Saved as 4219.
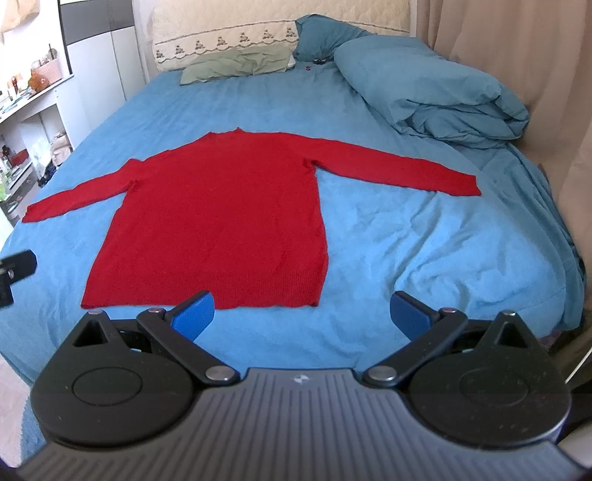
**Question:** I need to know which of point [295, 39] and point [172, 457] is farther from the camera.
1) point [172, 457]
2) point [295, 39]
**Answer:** 2) point [295, 39]

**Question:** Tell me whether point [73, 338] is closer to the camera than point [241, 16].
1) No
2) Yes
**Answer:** 2) Yes

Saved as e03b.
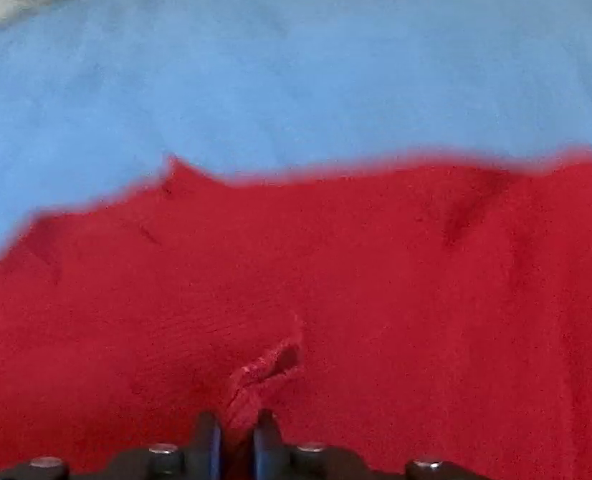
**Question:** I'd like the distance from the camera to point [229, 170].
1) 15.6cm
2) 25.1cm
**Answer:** 2) 25.1cm

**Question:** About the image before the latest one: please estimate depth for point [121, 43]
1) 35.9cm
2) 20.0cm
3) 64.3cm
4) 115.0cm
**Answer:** 4) 115.0cm

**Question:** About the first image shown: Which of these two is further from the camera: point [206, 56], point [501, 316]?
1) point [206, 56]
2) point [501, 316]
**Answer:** 1) point [206, 56]

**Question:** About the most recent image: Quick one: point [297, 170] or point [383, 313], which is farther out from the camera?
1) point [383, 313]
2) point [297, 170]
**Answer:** 2) point [297, 170]

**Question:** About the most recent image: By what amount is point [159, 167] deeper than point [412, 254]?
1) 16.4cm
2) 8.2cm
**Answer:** 2) 8.2cm

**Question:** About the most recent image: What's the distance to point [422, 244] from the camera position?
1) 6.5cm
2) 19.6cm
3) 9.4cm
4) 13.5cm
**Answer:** 2) 19.6cm

